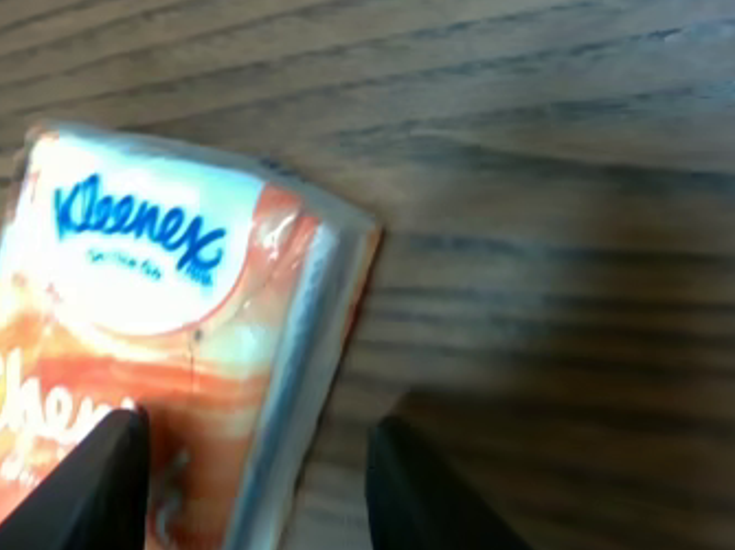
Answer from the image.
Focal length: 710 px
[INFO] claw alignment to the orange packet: Left: 11 mm, up: 21 mm
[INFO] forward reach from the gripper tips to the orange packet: 11 mm
